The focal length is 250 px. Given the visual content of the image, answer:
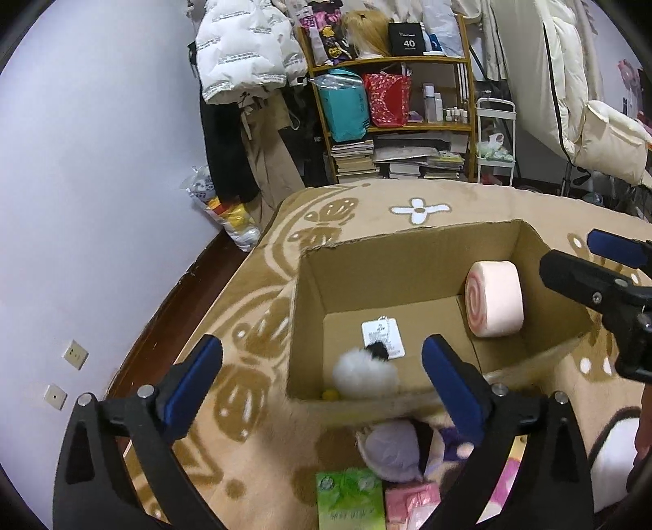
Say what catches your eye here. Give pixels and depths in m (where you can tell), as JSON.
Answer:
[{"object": "open cardboard box", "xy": [407, 261], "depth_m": 0.246}, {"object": "crowded wooden shelf", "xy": [422, 127], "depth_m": 0.925}, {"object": "purple-haired doll", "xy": [391, 449], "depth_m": 0.140}, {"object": "pink swirl-roll cushion", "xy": [495, 300], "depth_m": 0.206}, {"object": "white fluffy plush", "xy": [364, 373], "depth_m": 0.200}, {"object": "green tissue pack", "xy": [350, 502]}]

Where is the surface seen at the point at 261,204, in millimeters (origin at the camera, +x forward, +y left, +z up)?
(1137, 285, 288)

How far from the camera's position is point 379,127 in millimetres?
965

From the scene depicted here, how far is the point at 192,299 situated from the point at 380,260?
3.624ft

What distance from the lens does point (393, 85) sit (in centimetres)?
81.8

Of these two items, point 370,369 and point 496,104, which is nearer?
point 370,369

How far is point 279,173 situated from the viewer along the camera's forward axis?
1087 mm

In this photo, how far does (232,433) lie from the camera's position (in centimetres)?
22.5

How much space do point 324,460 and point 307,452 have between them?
0.062 ft

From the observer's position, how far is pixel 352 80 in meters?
0.823

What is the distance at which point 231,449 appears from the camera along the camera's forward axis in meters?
0.211

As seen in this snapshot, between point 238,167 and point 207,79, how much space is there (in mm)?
428

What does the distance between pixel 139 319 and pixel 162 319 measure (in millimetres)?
114

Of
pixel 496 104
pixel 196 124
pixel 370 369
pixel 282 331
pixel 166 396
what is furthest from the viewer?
pixel 196 124

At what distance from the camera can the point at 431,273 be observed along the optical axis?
10.11 inches

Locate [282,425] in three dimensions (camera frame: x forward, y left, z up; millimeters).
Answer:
(218, 41, -163)

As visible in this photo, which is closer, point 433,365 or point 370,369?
point 433,365

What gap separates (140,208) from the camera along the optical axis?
812 millimetres
